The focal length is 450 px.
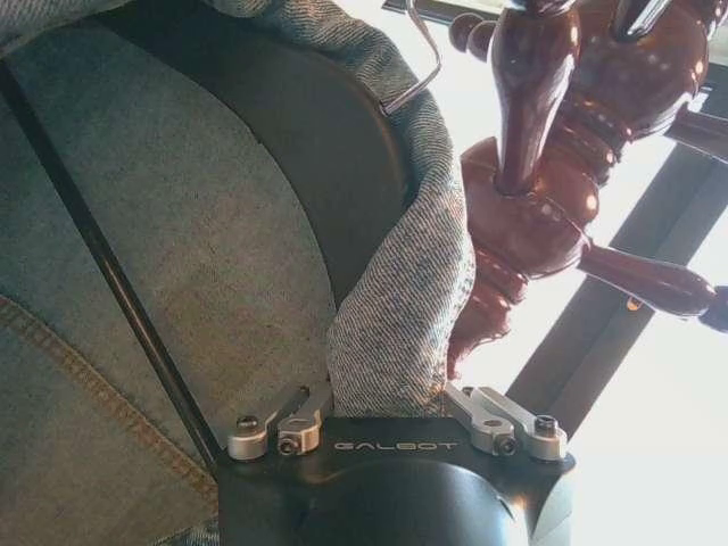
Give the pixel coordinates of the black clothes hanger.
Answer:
(108, 274)

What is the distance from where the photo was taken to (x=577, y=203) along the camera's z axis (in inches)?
9.31

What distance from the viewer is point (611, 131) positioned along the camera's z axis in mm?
238

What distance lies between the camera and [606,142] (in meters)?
0.241

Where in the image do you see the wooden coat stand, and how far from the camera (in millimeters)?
(546, 171), 236 millimeters

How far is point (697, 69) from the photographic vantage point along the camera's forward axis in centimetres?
22.9

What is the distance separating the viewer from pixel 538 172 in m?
0.226

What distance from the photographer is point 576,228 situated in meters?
0.235

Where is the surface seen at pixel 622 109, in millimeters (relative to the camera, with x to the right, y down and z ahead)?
(141, -90, 236)

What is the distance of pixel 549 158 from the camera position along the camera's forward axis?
238mm

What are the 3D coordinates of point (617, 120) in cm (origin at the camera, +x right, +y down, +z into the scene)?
(13.9, -8.4, 23.7)

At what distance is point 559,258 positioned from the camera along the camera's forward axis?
0.785 ft
